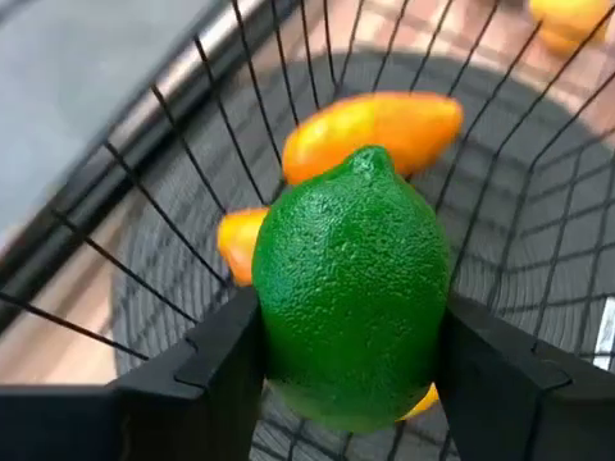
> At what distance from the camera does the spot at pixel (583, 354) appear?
24.2 cm
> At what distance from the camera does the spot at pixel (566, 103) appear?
33.1 cm
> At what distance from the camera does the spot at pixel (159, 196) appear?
26.8 cm
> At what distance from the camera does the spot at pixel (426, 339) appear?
8.7 cm
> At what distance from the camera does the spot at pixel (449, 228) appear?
27.5 cm
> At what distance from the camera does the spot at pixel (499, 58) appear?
33.8 cm
